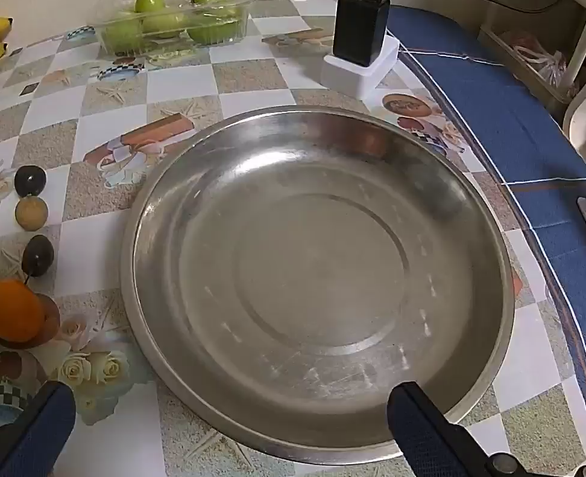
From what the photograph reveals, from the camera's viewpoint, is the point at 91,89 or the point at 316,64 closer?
the point at 91,89

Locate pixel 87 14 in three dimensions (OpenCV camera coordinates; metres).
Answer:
(-0.279, -0.343, 0.409)

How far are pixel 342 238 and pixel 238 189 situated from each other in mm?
79

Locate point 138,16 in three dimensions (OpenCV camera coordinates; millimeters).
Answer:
(-150, -242, 317)

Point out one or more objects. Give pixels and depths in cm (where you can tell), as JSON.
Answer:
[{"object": "clear tub", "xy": [176, 15]}, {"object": "bare steel pan", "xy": [315, 281], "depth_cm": 22.4}]

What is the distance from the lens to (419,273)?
9.23 inches

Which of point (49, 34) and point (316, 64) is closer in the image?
point (316, 64)

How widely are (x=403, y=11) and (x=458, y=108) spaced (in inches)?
11.01

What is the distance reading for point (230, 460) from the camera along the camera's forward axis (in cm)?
16.0

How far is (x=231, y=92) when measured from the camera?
0.32 metres

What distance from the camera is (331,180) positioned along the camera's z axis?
269 mm

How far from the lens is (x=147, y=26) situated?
33.3cm

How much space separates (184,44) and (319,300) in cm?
32.5

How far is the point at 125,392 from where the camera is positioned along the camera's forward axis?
172 mm

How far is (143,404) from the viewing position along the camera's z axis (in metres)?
0.17

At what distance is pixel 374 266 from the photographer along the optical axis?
0.23 m

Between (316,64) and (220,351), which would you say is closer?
(220,351)

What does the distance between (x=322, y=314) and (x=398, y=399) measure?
0.381 feet
